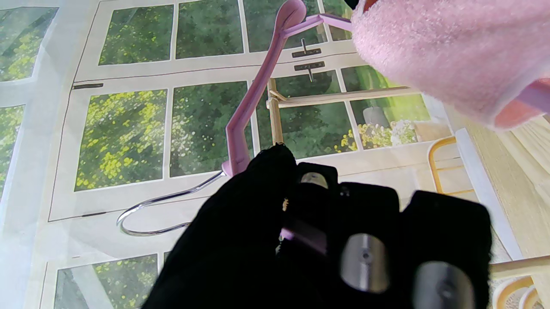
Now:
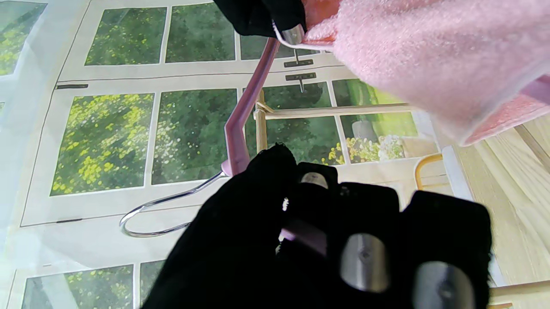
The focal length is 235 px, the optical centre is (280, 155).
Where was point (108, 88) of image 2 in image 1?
[122, 86]
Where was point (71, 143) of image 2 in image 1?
[90, 140]
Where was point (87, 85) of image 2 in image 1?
[102, 84]
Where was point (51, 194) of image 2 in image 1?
[75, 189]
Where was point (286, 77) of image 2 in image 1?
[295, 67]
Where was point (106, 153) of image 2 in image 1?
[125, 149]
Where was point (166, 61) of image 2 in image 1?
[177, 57]
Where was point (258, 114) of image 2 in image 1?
[271, 103]
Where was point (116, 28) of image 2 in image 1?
[126, 28]
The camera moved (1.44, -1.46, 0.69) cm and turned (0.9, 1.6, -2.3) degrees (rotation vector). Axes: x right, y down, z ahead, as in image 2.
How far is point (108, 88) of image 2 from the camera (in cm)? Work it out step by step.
In image 1: (122, 86)
Lens distortion: small
Corrected for the turn = (122, 86) rotated by (-0.9, -1.6, 2.3) degrees = (116, 82)
Parallax in x = 116 - 108 = 8 px, too small to triangulate
Depth by eye ≈ 52.4 cm
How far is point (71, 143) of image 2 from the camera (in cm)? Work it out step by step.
In image 1: (90, 140)
Lens distortion: small
Corrected for the turn = (90, 140) rotated by (-0.9, -1.6, 2.3) degrees = (80, 135)
Parallax in x = 80 - 71 = 9 px, too small to triangulate
Depth by eye ≈ 46.5 cm
